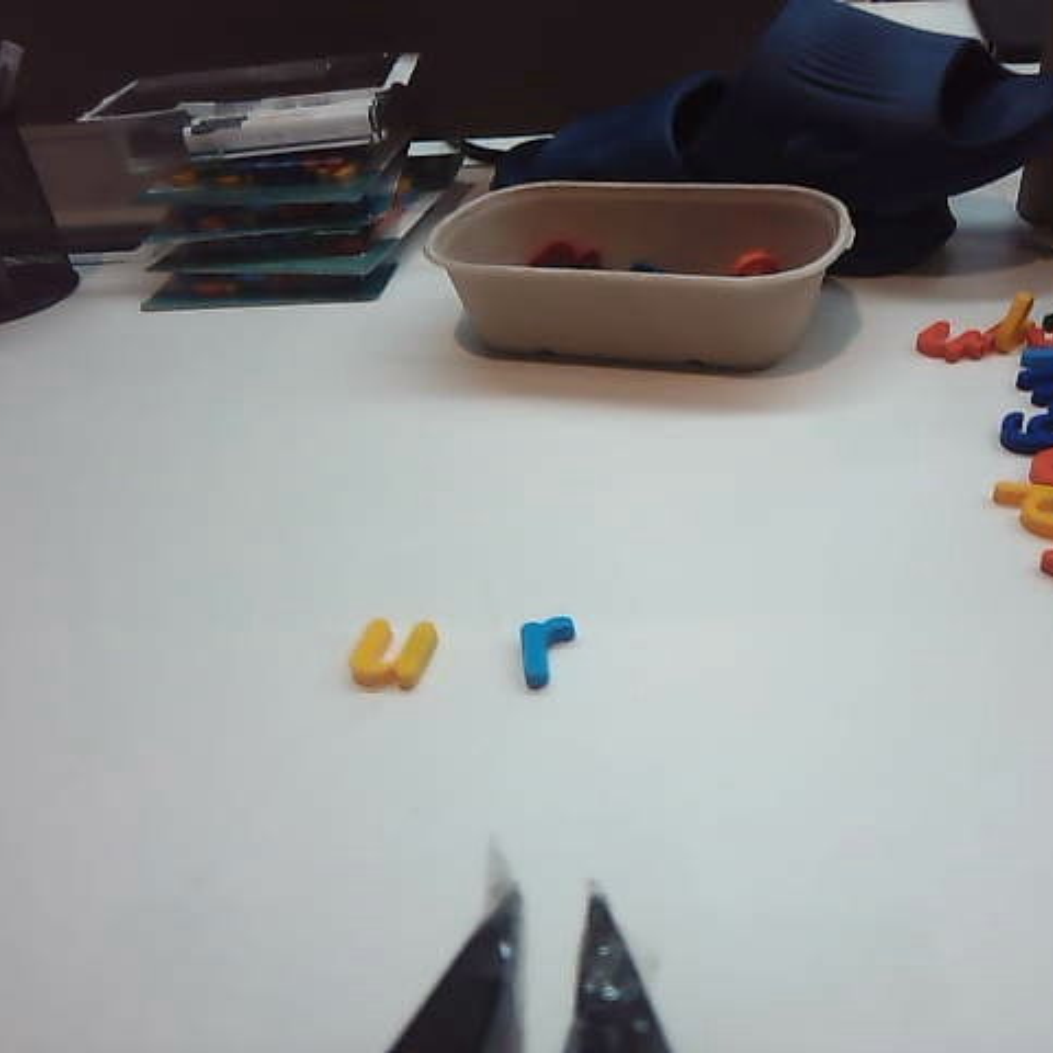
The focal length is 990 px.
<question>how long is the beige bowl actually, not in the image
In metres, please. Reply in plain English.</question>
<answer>It measures roughly 0.164 m.</answer>
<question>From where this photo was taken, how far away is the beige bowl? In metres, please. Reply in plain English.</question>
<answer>Its depth is about 0.407 m.</answer>
